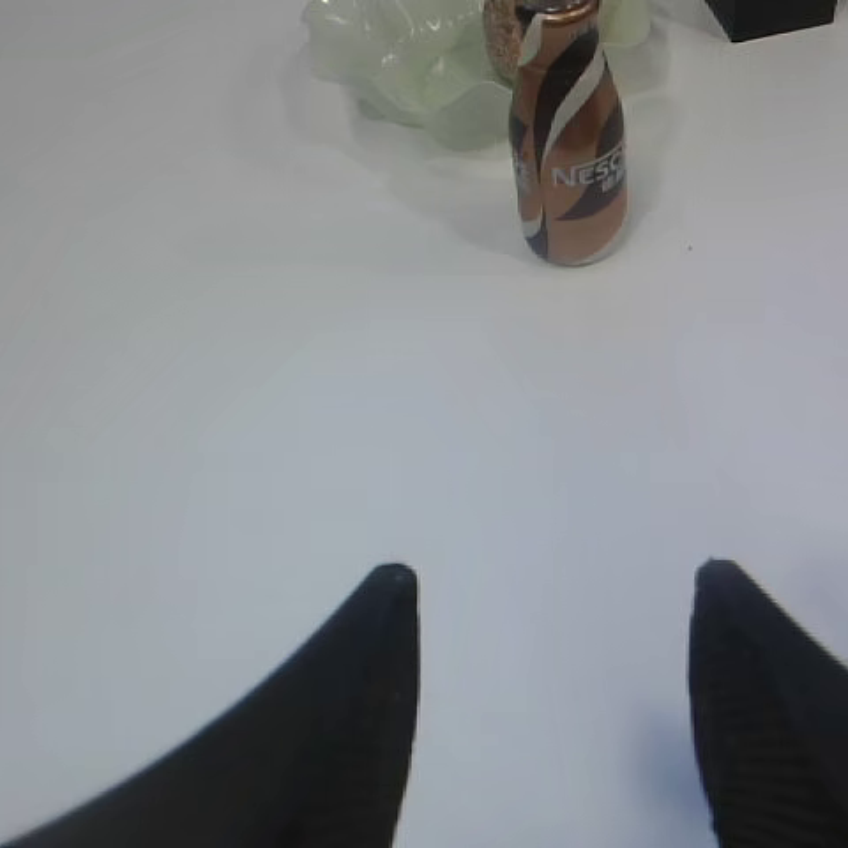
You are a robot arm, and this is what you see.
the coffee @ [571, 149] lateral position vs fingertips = 1.1 cm right
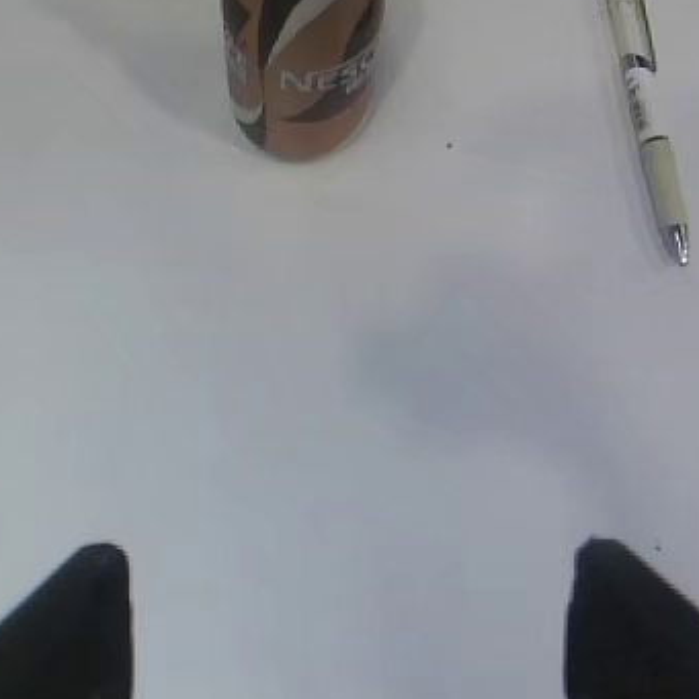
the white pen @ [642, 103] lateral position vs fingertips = 12.5 cm right
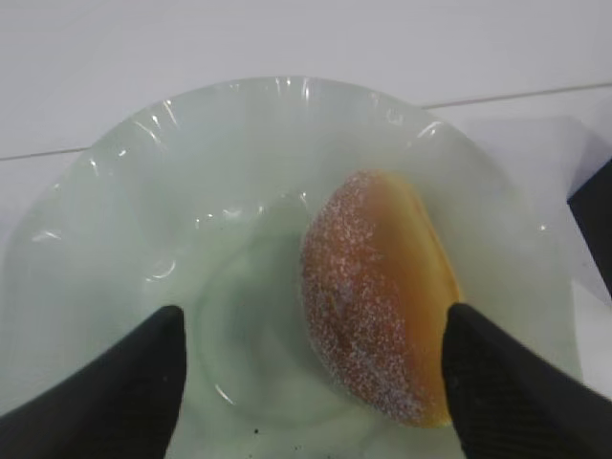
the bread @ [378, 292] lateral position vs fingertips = 2.3 cm right
